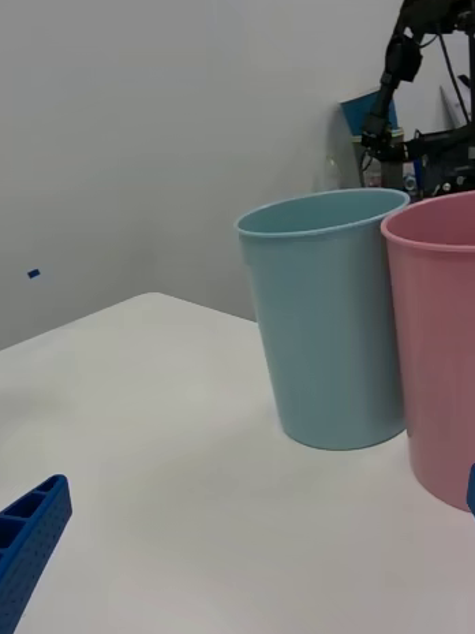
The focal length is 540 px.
How far is the surface at (x=283, y=189) from the surface at (x=81, y=187)? Answer in a sentence.
Answer:
As the crow flies, the surface at (x=283, y=189) to the surface at (x=81, y=187) is 0.75 m.
4 m — is the surface at (x=283, y=189) closer than that to the camera?
Answer:
Yes.
I want the one farther from the camera, the surface at (x=340, y=93) or the surface at (x=220, y=40). Answer in a sentence.
Answer:
Of the surface at (x=340, y=93) and the surface at (x=220, y=40), the one sitting further away is the surface at (x=340, y=93).
Depth estimate for the surface at (x=243, y=239), please. Answer in a sentence.
Answer:
The range from the camera to the surface at (x=243, y=239) is 0.48 m.
Pick the farther one: the surface at (x=81, y=187) or the surface at (x=247, y=603). Answer in a sentence.
Answer:
Measured from the camera, the farther of the surface at (x=81, y=187) and the surface at (x=247, y=603) is the surface at (x=81, y=187).
What's the camera depth reading for the surface at (x=217, y=563)? Answer in a sentence.
Answer:
The surface at (x=217, y=563) has a depth from the camera of 0.42 m.
How far is the surface at (x=217, y=563) away from the surface at (x=247, y=603)? Answer in a sentence.
Answer:
A straight line from the surface at (x=217, y=563) to the surface at (x=247, y=603) would be 0.05 m long.
